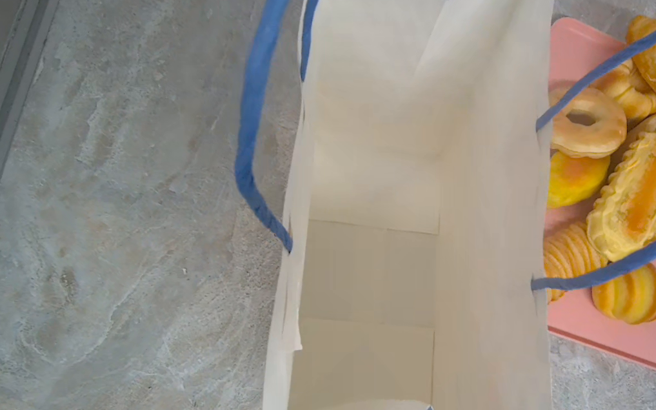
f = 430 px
Question: Estimate the camera's range to point x=173, y=175. (in metres)
Answer: 0.463

Question: What distance is there between point x=197, y=294 and point x=173, y=175, in metres?
Answer: 0.111

Question: In this image, which is closer: point x=594, y=0 or point x=360, y=264?
Answer: point x=360, y=264

Question: Estimate the camera's range to point x=642, y=8. (in metres)
Answer: 0.532

